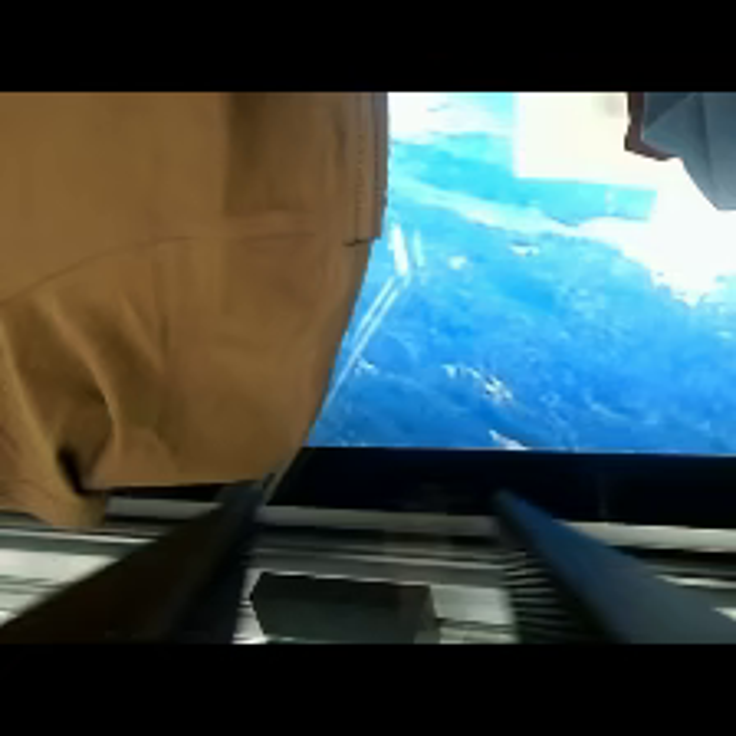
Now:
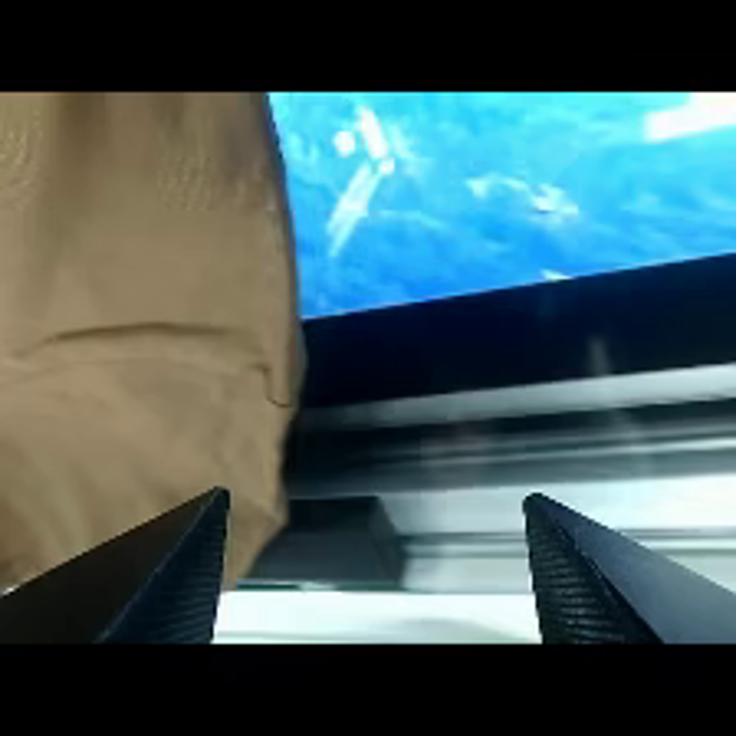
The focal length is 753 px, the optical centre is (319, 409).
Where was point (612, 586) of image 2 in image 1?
on the gripper
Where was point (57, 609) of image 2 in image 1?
on the gripper
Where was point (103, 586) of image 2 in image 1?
on the gripper
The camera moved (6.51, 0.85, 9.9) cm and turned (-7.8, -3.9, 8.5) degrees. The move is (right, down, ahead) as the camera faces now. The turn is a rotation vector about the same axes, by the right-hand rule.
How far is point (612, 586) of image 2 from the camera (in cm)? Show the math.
Same point in image 1: it moves with the camera, so can't triangulate
Depth by eye ~ 12.6 cm
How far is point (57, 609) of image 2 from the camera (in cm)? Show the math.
Same point in image 1: it moves with the camera, so can't triangulate
Depth by eye ~ 11.0 cm
